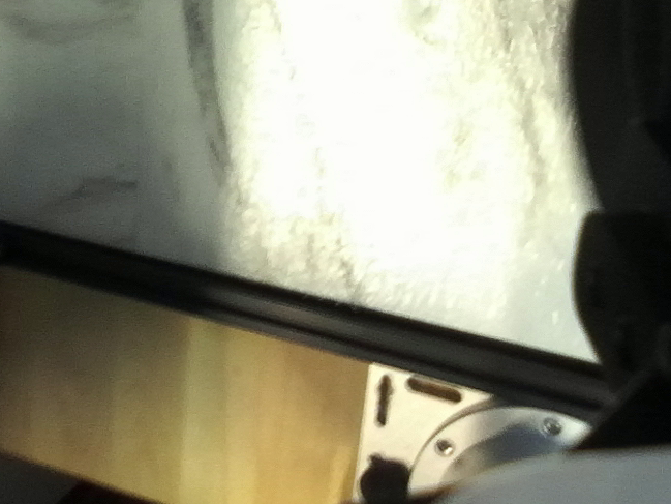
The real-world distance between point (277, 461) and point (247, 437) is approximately 0.021 m.
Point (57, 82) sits 0.580 m from the camera.
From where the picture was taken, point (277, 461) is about 0.629 m away.
